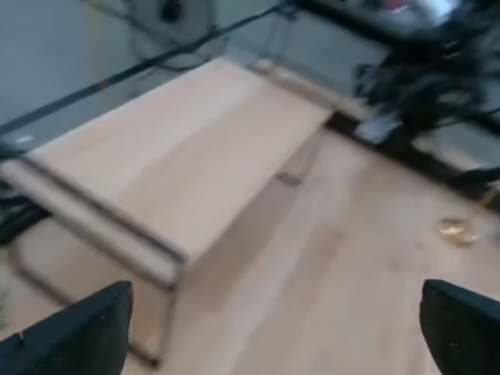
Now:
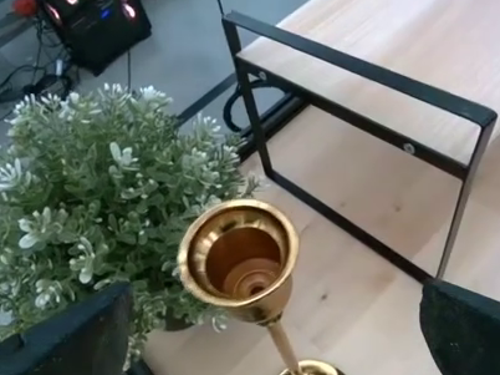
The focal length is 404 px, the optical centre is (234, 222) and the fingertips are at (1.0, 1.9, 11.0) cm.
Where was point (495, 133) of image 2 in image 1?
[190, 264]
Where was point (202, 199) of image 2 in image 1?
out of view
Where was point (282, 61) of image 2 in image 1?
[34, 186]
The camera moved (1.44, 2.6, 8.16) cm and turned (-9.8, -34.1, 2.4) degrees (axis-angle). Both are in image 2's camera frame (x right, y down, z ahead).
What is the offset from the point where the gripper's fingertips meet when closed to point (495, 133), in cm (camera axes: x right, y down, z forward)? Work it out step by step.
Same point in image 1: (190, 264)
Lens distortion: small
Corrected for the turn = (190, 264) rotated by (9.8, 34.1, -2.4) degrees = (449, 190)
Disparity in y = 190 - 133 = 57 px
Pixels from centre = 190 - 222 = -32 px
Depth = (focal length * move down - pixels from centre * move ahead) / disparity = (404 * 2.6 - (-32) * 8.16) / 57 = (1050.4 - (-261.12)) / 57 = 1311.52 / 57 = 23.0 cm
Right of the camera ≈ 15.1 cm
Down from the camera ≈ -5.1 cm
Offset = (right, down, depth) - fingertips = (15.1, -5.1, 23.0) - (1.0, 1.9, 11.0) = (14.1, -7.0, 12.0) cm
Would the fingertips close on that exact spot? no
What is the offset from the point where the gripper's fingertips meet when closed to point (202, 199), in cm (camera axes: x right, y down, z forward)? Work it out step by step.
Same point in image 1: out of view, so can't triangulate
Estimated depth ≈ 23.4 cm
Right of the camera = (x - centre x) * depth / focal length = (202 - 234) * 23.4 / 404 = -1.9 cm
Down from the camera = (y - centre y) * depth / focal length = (199 - 222) * 23.4 / 404 = -1.3 cm
Offset = (right, down, depth) - fingertips = (-1.9, -1.3, 23.4) - (1.0, 1.9, 11.0) = (-2.9, -3.2, 12.4) cm
Would the fingertips close on that exact spot? no
